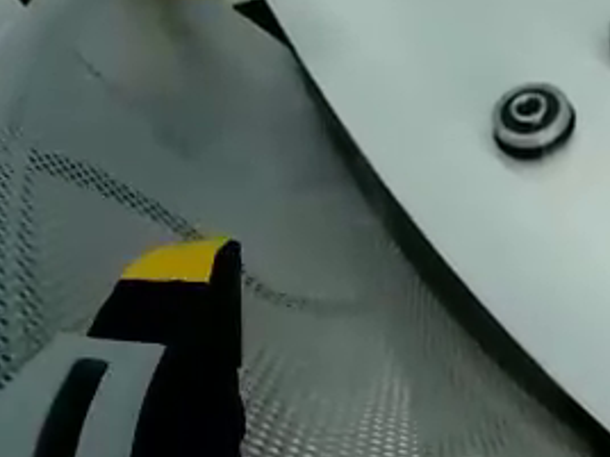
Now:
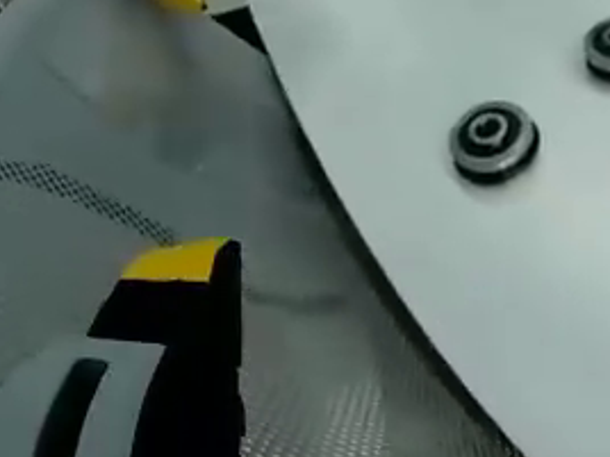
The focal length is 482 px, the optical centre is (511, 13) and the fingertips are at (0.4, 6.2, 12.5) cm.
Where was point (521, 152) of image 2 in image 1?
[559, 131]
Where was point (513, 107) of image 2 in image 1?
[551, 88]
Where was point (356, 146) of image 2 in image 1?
[394, 128]
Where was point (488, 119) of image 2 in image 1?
[528, 98]
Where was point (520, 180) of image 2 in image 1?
[557, 157]
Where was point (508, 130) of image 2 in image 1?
[548, 109]
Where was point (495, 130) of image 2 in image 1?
[535, 109]
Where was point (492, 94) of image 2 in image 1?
[530, 76]
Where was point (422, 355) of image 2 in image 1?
[465, 330]
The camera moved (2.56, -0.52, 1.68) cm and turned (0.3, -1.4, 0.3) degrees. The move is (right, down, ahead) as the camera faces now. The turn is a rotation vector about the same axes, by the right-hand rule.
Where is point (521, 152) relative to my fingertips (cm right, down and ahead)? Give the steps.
In image 1: (559, 131)
Lens distortion: small
With the camera's turn undone = (559, 131) rotated by (-0.3, 1.4, -0.3) degrees = (572, 134)
Disparity in x = 572 − 521 = 51 px
Pixels from centre = 572 − 511 = 61 px
Depth = (focal length × move right − pixels from centre × move ahead) / disparity = (482 × 2.56 − 61 × 1.68) / 51 = (1233.92 − 102.48) / 51 = 1131.44 / 51 = 22.2 cm
Right of the camera ≈ 0.5 cm
Down from the camera ≈ 6.6 cm
Offset = (right, down, depth) − fingertips = (0.5, 6.6, 22.2) − (0.4, 6.2, 12.5) = (0.1, 0.4, 9.7) cm
Between the fingers? no
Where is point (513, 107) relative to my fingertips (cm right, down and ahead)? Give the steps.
In image 1: (551, 88)
Lens distortion: small
With the camera's turn undone = (551, 88) rotated by (-0.3, 1.4, -0.3) degrees = (563, 91)
Disparity in x = 563 − 513 = 50 px
Pixels from centre = 563 − 511 = 52 px
Depth = (focal length × move right − pixels from centre × move ahead) / disparity = (482 × 2.56 − 52 × 1.68) / 50 = (1233.92 − 87.36) / 50 = 1146.56 / 50 = 22.9 cm
Right of the camera = (x − centre x) × depth / focal length = (513 − 511) × 22.9 / 482 = 0.1 cm
Down from the camera = (y − centre y) × depth / focal length = (107 − 13) × 22.9 / 482 = 4.5 cm
Offset = (right, down, depth) − fingertips = (0.1, 4.5, 22.9) − (0.4, 6.2, 12.5) = (-0.3, -1.7, 10.4) cm
Between the fingers? no
